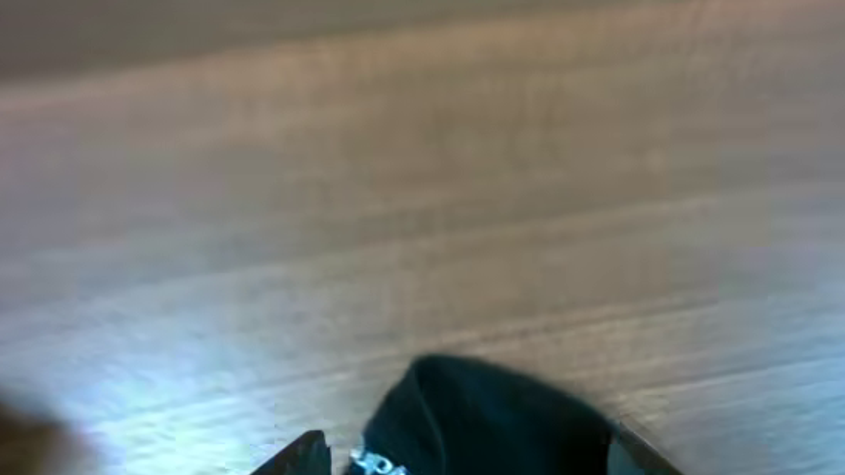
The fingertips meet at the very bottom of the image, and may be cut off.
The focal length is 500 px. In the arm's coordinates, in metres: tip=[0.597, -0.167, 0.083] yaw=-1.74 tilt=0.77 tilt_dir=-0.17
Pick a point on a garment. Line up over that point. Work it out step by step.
Garment: pixel (494, 471)
Where the gripper would land: (470, 448)
Offset right in the image ≈ 0.008 m
Offset up in the image ≈ -0.008 m
Image right, in the arm's axes = (cos(yaw), sin(yaw)) = (cos(-1.74), sin(-1.74)) = (-0.168, -0.986)
Image up, in the arm's axes = (-sin(yaw), cos(yaw)) = (0.986, -0.168)
Move = offset right * image right + offset up * image up = 0.008 * (-0.168, -0.986) + (-0.008) * (0.986, -0.168) = (-0.009, -0.007) m
New position = tip + move = (0.597, -0.167) + (-0.009, -0.007) = (0.588, -0.174) m
Distance to move = sqrt((-0.009)^2 + (-0.007)^2) = 0.011 m
Lined up already (within 0.02 m)? 0.011 < 0.02, so yes
